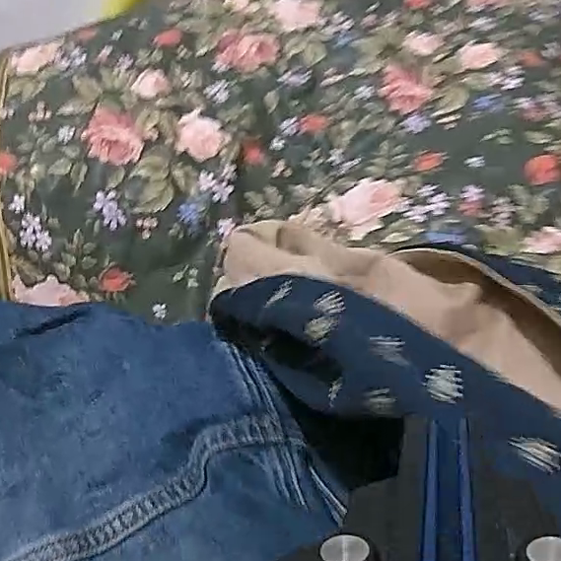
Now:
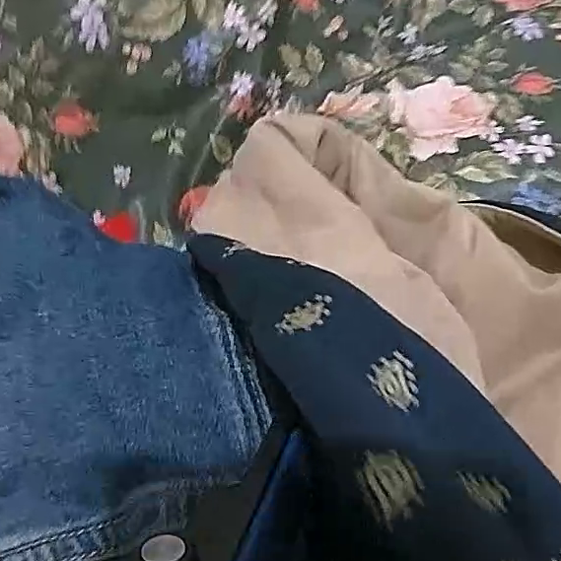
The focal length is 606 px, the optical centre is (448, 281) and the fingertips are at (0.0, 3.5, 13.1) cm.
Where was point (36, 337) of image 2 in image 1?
[124, 386]
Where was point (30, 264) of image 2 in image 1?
[112, 346]
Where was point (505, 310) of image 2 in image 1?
[433, 314]
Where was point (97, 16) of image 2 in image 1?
[112, 205]
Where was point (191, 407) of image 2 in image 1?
[220, 396]
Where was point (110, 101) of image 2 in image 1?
[138, 261]
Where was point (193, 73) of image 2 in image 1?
[189, 228]
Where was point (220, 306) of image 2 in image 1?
[234, 339]
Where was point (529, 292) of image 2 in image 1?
[446, 300]
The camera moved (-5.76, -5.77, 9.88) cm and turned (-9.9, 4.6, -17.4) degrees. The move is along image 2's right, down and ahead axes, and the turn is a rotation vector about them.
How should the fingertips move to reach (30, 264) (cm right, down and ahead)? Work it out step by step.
In image 1: (112, 346)
Lens distortion: large, but it has little effect on this depth
Without the rotation = (112, 346) rotated by (9.9, -4.6, 17.4) degrees = (53, 126)
Disparity in y = 126 - 264 = -138 px
Pixels from centre = 126 - 281 = -155 px
Depth = (focal length · move down - pixels from centre · move ahead) / disparity = (606 · (-5.77) - (-155) · 9.88) / (-138) = (-3496.62 - (-1531.4)) / (-138) = -1965.22 / (-138) = 14.2 cm
Right of the camera ≈ -11.9 cm
Down from the camera ≈ -0.5 cm
Offset = (right, down, depth) - fingertips = (-11.9, -0.5, 14.2) - (0.0, 3.5, 13.1) = (-11.9, -4.0, 1.1) cm
Is that point where the fingertips would close? no
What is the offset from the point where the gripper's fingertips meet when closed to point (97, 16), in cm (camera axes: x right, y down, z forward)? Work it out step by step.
In image 1: (112, 205)
Lens distortion: too large to triangulate
Estimated depth ≈ 24.1 cm
Right of the camera ≈ -17.4 cm
Down from the camera ≈ -13.1 cm
Offset = (right, down, depth) - fingertips = (-17.4, -13.1, 24.1) - (0.0, 3.5, 13.1) = (-17.4, -16.6, 11.0) cm
Is that point where the fingertips would close? no
